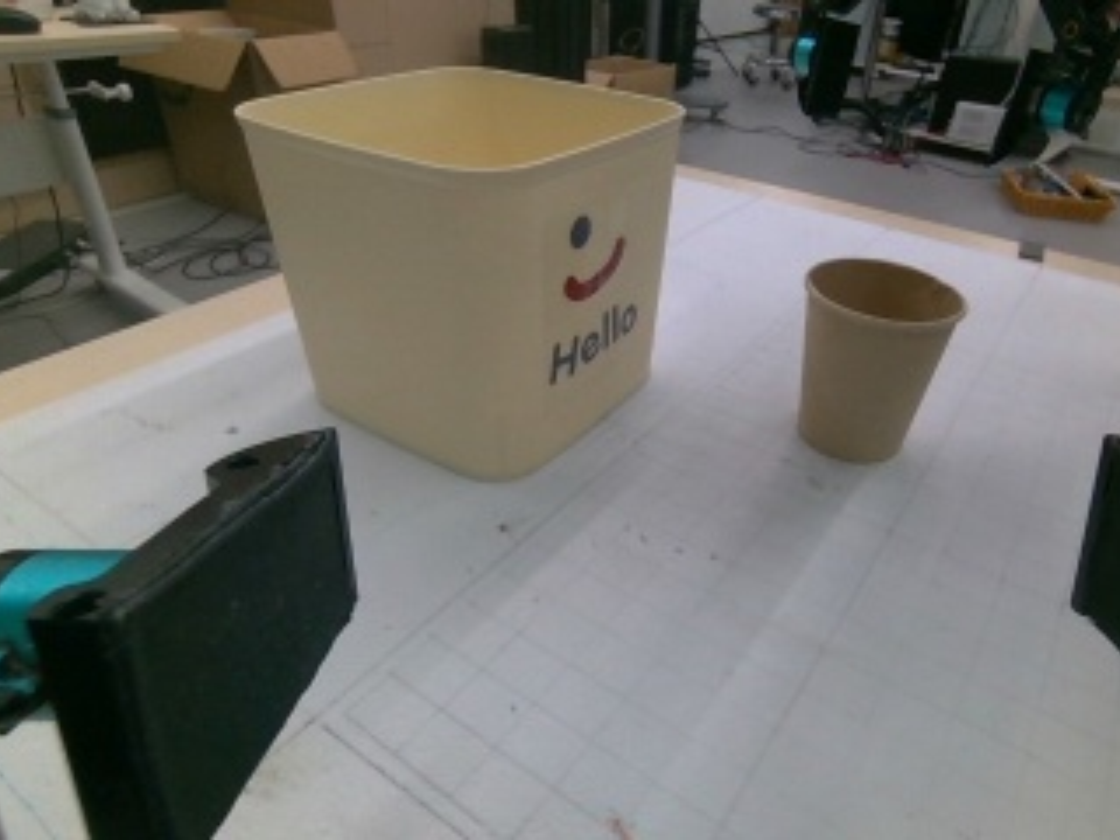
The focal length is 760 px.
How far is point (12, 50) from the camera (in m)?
1.278
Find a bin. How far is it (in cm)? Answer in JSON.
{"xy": [470, 183], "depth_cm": 27.5}
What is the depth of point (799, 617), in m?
0.301
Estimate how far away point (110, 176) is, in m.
2.218
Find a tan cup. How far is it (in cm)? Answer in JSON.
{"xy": [876, 320], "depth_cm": 33.2}
